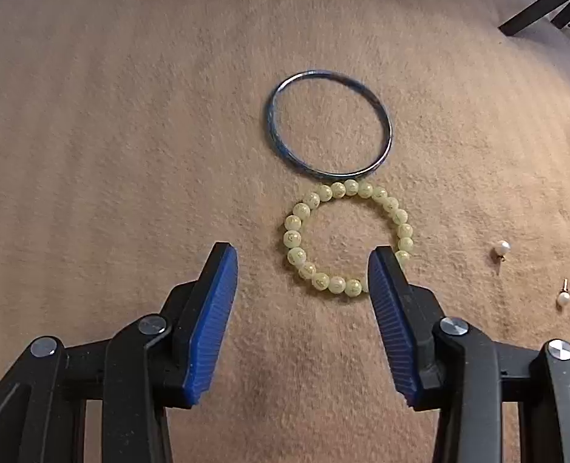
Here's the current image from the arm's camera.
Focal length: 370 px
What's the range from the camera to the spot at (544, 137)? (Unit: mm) 225 millimeters
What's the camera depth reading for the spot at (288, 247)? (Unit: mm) 165 millimeters
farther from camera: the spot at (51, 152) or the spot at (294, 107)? The spot at (294, 107)
